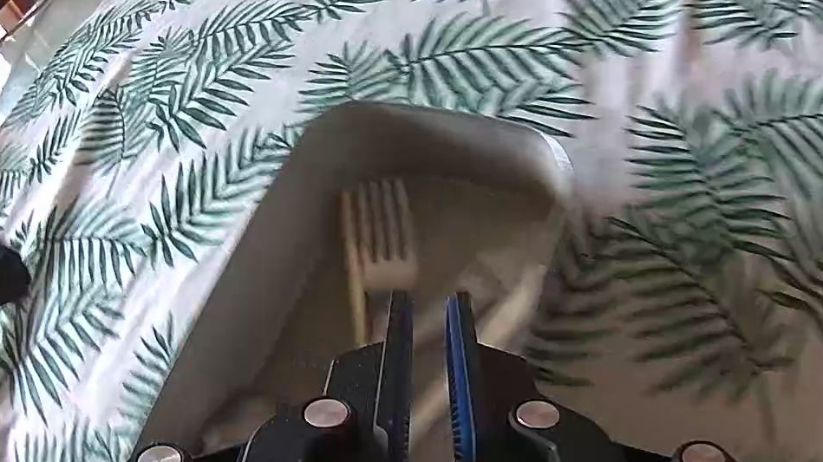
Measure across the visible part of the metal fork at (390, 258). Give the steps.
Real size ≈ 3.4 cm
Endpoints: (346, 264), (417, 256)
Size in pixels = sqrt((417 - 346)^2 + (264 - 256)^2) = 71 px
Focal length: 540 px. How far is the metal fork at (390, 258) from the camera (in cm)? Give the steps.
Distance from the camera = focal length * real size / size in pixels = 540 * 3.4 / 71 = 25.9 cm
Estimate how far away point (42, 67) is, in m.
0.492
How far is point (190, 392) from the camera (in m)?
0.193
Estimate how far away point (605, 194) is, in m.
0.245
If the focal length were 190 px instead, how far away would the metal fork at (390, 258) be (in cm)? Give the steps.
Distance from the camera = focal length * real size / size in pixels = 190 * 3.4 / 71 = 9.1 cm
